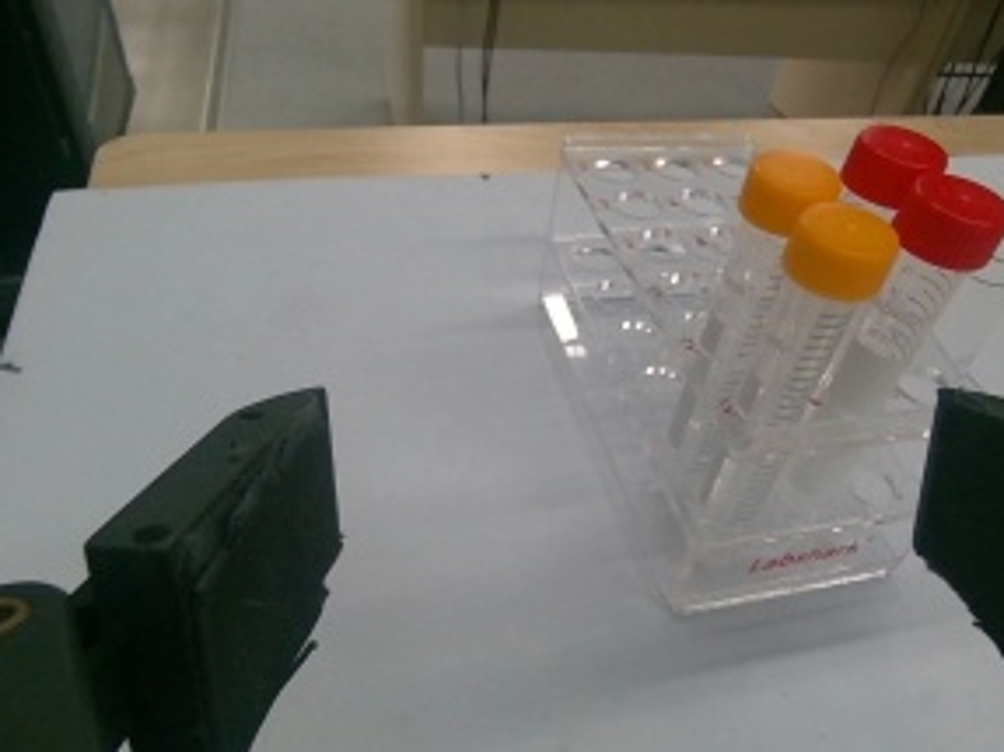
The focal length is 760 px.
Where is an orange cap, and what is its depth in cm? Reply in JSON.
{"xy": [841, 253], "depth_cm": 14.7}
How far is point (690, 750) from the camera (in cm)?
19.6
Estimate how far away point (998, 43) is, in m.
1.631
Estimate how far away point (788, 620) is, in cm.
22.7
